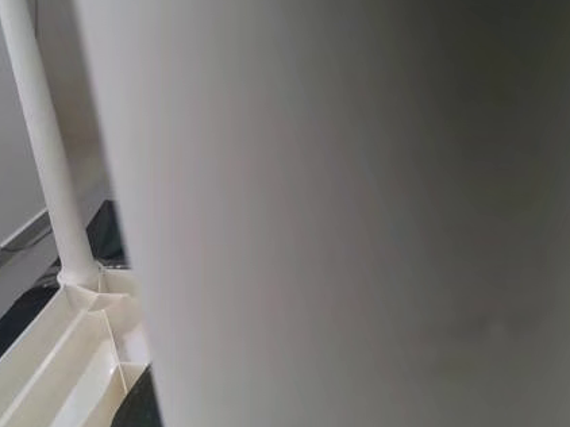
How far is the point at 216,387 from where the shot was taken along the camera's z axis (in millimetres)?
67

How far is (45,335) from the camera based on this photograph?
52.6cm

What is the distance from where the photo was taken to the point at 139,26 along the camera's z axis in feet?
0.18

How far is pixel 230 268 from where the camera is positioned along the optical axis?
6.0 centimetres

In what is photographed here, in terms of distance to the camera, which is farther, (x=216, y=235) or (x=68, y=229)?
(x=68, y=229)

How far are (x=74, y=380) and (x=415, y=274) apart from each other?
1.602 ft

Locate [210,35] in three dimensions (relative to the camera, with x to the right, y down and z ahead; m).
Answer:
(-0.007, -0.017, 0.053)

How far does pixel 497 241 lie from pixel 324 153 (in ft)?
0.07

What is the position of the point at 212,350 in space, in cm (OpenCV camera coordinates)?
(-0.9, 1.6, 6.5)

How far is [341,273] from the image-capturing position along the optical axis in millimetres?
58

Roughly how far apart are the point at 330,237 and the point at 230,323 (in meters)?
0.02

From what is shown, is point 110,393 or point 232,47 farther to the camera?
point 110,393

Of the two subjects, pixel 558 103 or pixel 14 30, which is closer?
pixel 558 103

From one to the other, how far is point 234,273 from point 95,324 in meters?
0.52

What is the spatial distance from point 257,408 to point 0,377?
19.12 inches

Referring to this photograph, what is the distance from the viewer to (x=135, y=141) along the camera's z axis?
60mm

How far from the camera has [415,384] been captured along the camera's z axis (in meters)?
0.06

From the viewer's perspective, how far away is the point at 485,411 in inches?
2.51

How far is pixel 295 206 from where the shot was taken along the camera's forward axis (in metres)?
0.06

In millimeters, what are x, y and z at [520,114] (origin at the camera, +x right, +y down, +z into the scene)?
(23, -10, 53)
